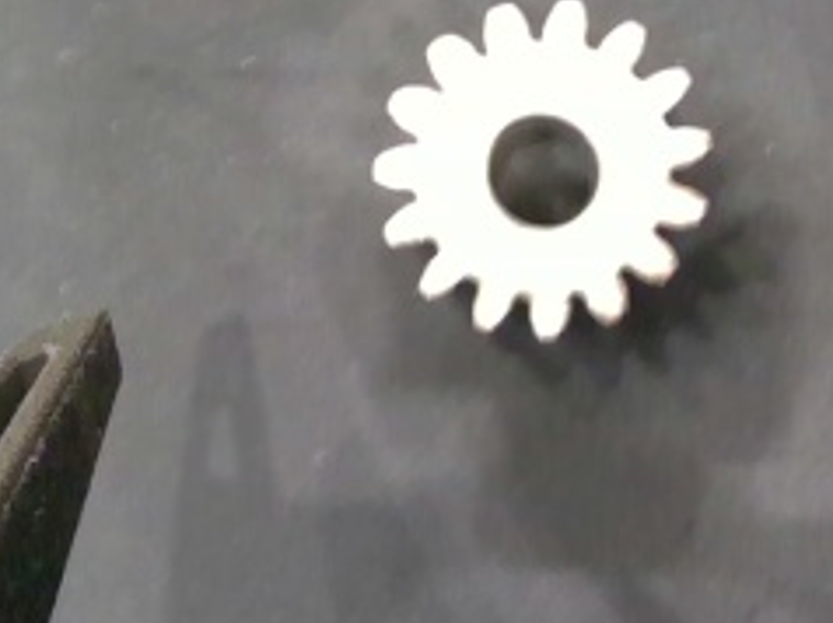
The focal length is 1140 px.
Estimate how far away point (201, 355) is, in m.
0.174
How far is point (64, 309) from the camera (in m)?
0.174
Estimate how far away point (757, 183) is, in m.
0.166
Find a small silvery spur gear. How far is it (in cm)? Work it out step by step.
Location: (540, 99)
Endpoints: (533, 326), (549, 12)
Size in the image = √((549 − 533)² + (326 − 12)²) = 314 px
True size ≈ 3.9 cm
Distance from the camera = focal length × true size / size in the image = 1140 × 3.9 / 314 = 14.2 cm
